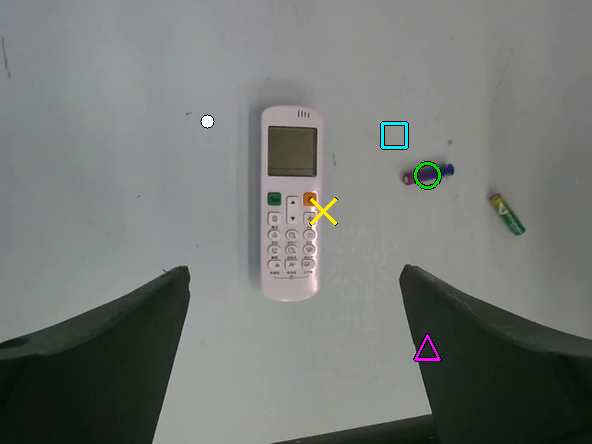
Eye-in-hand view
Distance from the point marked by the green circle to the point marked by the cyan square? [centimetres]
4.3
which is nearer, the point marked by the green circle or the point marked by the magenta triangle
point marked by the magenta triangle
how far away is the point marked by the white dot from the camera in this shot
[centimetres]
26.7
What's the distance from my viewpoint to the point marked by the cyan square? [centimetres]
29.7
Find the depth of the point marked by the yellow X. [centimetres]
29.2
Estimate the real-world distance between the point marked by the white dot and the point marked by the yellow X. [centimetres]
11.2
